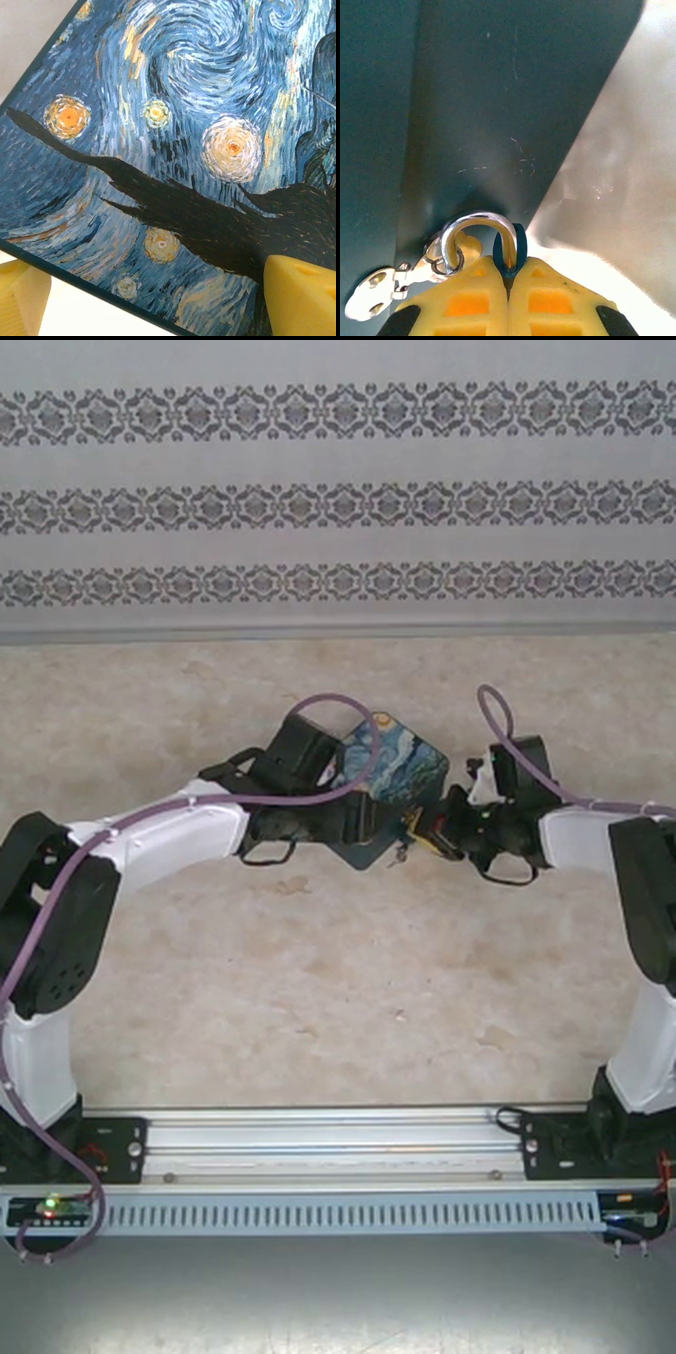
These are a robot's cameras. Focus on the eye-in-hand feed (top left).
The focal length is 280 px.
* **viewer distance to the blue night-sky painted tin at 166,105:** 8 centimetres
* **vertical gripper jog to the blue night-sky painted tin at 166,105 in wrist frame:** up by 5 centimetres
